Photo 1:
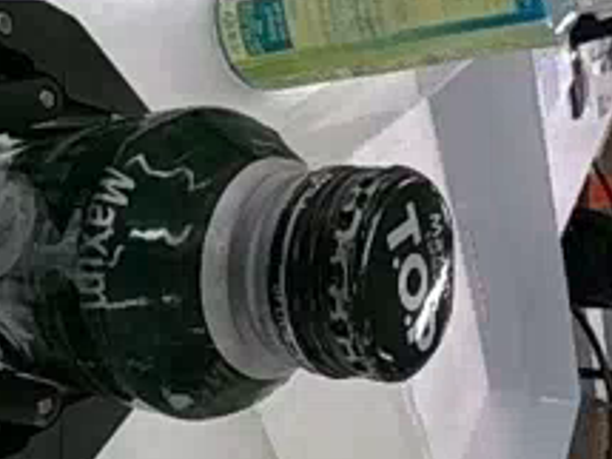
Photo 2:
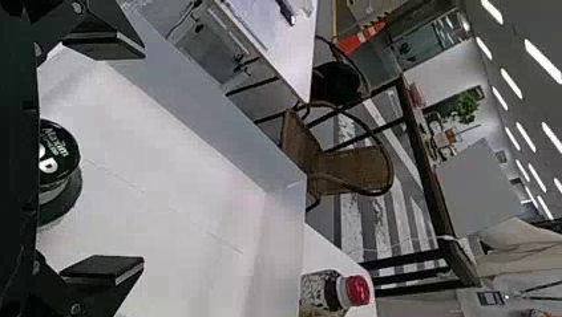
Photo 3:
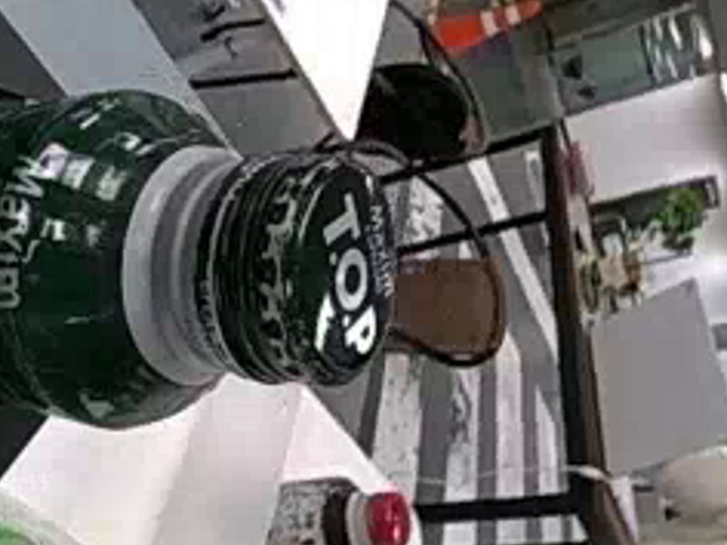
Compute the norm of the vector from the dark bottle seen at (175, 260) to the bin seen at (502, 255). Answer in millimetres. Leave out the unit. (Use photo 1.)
425
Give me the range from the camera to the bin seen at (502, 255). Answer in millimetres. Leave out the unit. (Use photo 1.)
483
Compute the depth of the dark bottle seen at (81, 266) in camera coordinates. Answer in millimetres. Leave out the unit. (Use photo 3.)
97
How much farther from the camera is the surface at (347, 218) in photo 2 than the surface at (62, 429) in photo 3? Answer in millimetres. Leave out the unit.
2262
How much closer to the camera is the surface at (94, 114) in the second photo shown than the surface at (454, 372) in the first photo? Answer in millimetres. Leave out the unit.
166
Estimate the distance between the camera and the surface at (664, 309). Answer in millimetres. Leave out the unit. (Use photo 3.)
1297
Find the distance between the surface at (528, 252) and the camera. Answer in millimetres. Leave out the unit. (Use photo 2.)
1241
